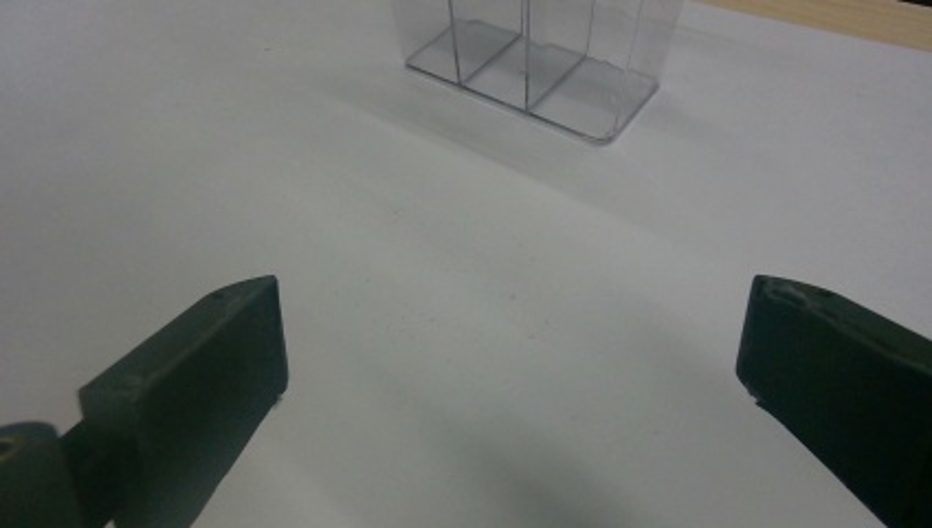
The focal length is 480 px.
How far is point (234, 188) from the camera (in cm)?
22.4
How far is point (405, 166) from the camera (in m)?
0.221
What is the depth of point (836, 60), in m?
0.236
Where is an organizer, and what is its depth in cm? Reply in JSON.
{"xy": [557, 58], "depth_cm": 19.7}
